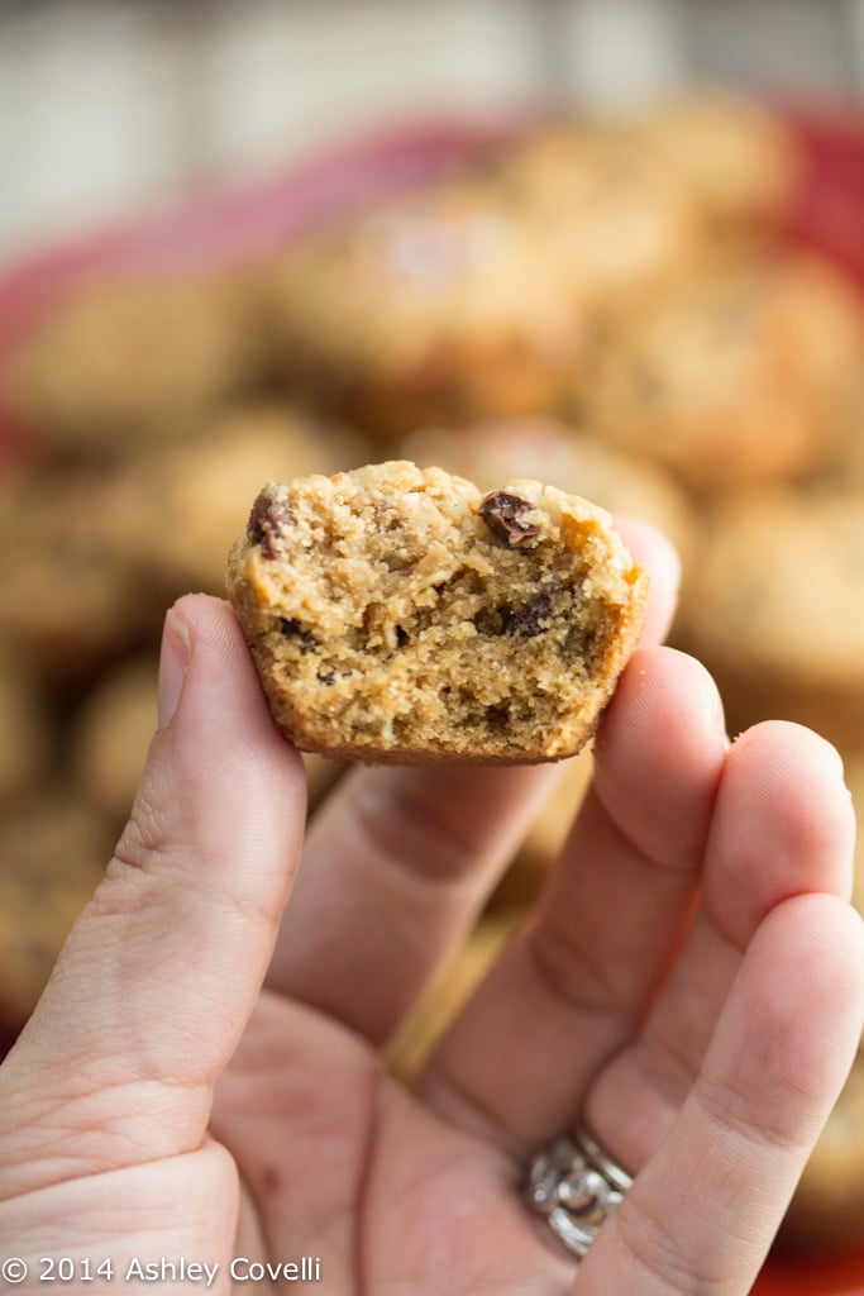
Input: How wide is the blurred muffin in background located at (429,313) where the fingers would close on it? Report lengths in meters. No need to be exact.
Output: About 0.05 meters across.
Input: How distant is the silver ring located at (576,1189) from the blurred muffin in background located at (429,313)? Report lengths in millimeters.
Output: It comes to 146 millimeters.
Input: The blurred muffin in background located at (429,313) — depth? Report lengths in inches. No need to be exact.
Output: Looks like 12 inches.
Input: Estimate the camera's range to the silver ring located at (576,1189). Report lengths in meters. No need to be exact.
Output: Estimated at 0.20 meters.
